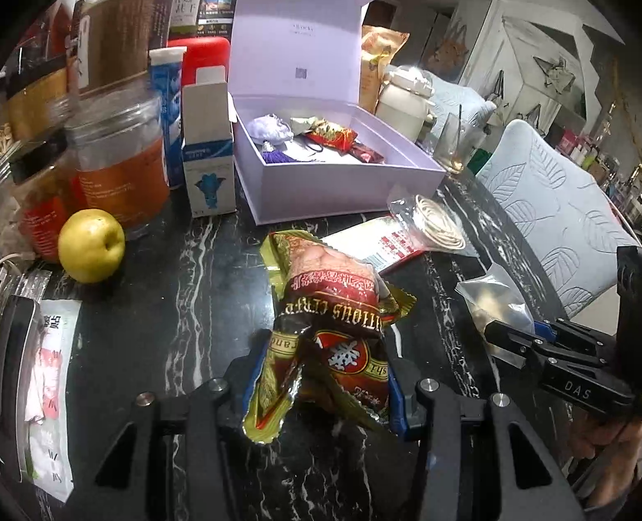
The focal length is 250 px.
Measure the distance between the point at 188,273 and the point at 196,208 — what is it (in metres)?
0.062

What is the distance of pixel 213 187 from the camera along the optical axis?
188mm

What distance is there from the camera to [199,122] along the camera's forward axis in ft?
0.465

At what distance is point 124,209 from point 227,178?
88mm

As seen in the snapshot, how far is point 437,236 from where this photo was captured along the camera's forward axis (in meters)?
0.244

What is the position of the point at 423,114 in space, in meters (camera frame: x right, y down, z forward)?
(0.185, -0.267, 0.377)

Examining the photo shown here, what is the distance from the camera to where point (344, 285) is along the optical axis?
9.1 centimetres

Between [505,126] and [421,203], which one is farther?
[505,126]

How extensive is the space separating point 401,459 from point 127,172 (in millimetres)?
265

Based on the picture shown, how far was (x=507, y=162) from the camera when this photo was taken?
17.49 inches

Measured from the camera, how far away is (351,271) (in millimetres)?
97

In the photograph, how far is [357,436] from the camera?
12.1cm

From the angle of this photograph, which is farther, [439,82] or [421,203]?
[439,82]

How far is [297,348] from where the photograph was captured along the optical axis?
0.085 meters

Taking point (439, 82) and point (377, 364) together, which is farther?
point (439, 82)

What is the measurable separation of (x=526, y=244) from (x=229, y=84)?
0.554 meters

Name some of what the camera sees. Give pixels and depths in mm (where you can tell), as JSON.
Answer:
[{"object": "purple pouch", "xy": [270, 128], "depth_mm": 287}, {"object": "yellow apple", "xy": [91, 246]}, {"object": "small blue carton", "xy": [208, 174], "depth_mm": 177}, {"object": "open lilac box", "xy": [342, 186], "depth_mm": 221}]

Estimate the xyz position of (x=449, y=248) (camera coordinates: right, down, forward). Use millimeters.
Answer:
(135, -13, 243)
